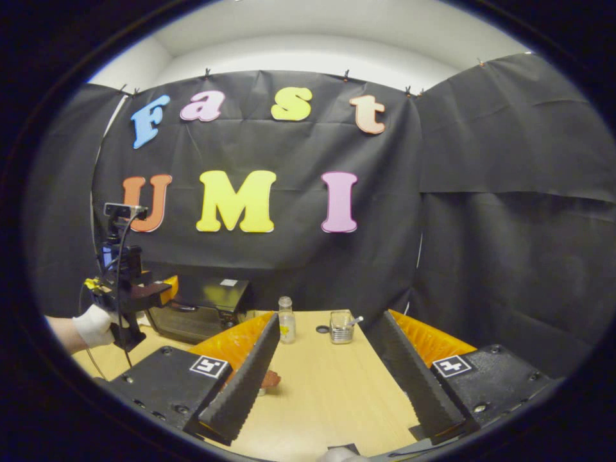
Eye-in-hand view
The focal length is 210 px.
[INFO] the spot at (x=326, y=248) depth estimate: 92.0cm.
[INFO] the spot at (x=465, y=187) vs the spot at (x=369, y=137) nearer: The spot at (x=465, y=187).
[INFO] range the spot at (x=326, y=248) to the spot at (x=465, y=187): 67.3cm.
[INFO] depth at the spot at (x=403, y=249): 93.8cm.
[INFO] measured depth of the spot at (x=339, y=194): 90.4cm.
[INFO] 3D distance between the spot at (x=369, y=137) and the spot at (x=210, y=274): 108.0cm.
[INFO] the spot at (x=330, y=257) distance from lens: 92.7cm.
